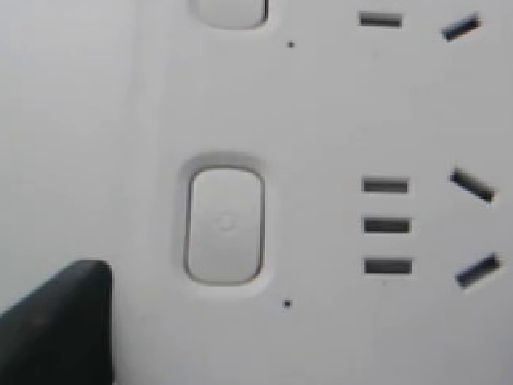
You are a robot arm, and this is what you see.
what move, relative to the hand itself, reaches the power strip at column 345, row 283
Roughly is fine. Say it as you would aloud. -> left by one millimetre, up by ten millimetres, forward by one millimetre
